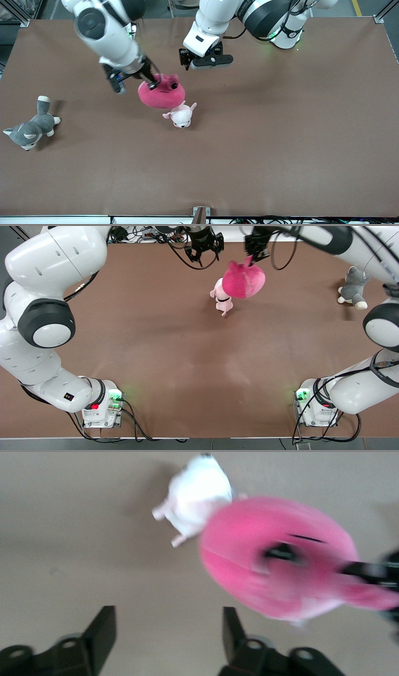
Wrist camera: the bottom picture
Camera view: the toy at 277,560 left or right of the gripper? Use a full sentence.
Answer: Relative to my fingers, the toy at 277,560 is on my right.
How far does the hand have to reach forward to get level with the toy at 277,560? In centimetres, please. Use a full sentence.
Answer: Moving straight along its axis, the tool tip reaches the level of the toy at 277,560 after 16.3 centimetres.
